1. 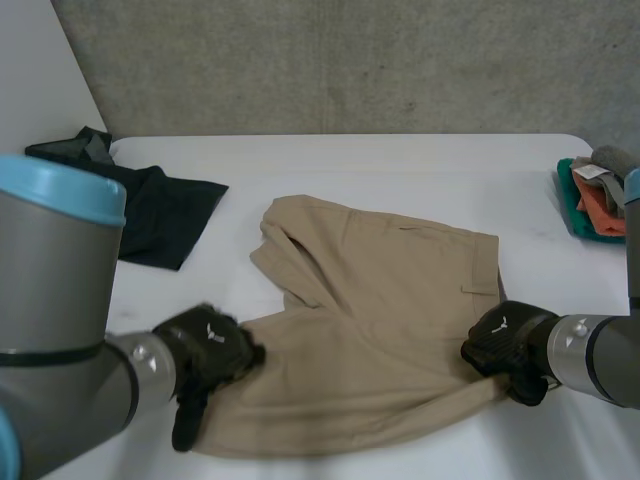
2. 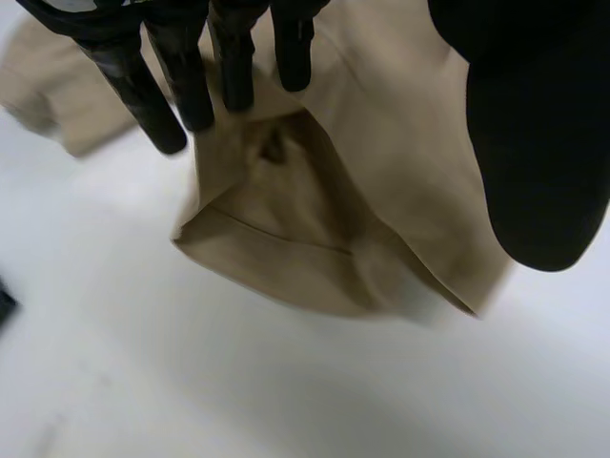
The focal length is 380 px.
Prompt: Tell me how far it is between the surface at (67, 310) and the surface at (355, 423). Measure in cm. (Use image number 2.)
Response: They're about 21.5 cm apart.

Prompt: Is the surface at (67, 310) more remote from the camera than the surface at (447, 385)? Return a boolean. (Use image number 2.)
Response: true

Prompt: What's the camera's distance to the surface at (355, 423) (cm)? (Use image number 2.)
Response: Somewhere near 21.4 cm.

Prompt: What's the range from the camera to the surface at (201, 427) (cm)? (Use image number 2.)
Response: 22.4 cm, roughly.

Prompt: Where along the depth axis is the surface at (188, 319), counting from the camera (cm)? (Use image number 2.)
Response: Around 24.4 cm.

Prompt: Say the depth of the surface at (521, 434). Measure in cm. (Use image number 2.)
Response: Roughly 20.0 cm.

